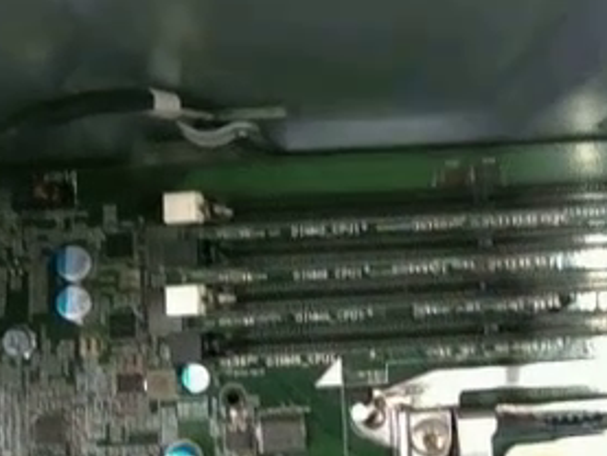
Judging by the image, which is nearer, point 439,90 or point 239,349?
point 439,90

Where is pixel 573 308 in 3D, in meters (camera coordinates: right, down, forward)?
(0.064, 0.019, 0.209)

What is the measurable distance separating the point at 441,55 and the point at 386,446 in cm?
9.8

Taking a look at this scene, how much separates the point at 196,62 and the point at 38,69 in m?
0.03

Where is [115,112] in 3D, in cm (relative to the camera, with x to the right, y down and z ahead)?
(-3.4, -2.1, 15.7)

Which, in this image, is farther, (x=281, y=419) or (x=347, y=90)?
(x=281, y=419)

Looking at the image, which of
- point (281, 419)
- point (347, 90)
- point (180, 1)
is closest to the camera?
point (180, 1)

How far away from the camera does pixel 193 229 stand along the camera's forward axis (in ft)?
0.65

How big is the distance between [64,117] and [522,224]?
0.370 ft

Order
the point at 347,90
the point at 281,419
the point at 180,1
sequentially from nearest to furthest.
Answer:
the point at 180,1 → the point at 347,90 → the point at 281,419

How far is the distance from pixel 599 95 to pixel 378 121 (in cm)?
4.8

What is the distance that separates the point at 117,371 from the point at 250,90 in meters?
0.08

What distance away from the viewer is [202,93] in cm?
16.6

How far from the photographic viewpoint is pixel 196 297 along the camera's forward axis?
0.19 m

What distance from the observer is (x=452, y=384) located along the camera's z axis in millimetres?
205

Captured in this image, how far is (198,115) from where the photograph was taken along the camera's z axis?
176 millimetres

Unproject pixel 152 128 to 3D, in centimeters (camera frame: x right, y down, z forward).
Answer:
(-3.2, -2.1, 18.4)

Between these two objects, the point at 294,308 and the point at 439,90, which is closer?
the point at 439,90

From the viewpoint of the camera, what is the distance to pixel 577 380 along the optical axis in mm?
206

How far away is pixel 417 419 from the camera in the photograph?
0.662 feet

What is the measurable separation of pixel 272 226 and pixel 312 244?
0.034 feet

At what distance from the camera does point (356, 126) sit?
20.0 centimetres

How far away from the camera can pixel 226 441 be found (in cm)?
20.3
